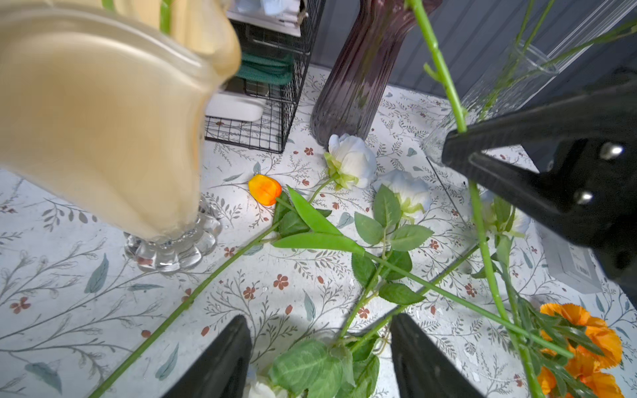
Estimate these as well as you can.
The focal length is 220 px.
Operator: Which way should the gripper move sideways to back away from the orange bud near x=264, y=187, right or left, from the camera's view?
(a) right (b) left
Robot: (a) right
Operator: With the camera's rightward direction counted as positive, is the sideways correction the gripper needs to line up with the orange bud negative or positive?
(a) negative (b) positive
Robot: (a) negative
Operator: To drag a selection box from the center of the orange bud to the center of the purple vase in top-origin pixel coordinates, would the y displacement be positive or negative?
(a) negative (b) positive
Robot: (a) negative
